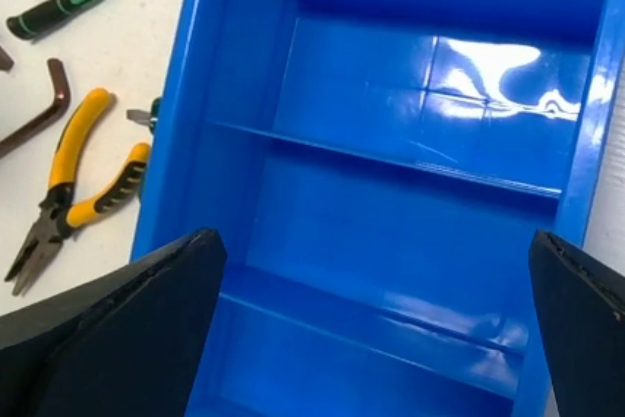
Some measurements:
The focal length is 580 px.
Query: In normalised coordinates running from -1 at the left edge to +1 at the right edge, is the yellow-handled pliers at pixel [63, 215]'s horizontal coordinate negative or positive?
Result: negative
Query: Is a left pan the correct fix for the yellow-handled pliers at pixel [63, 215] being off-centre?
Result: yes
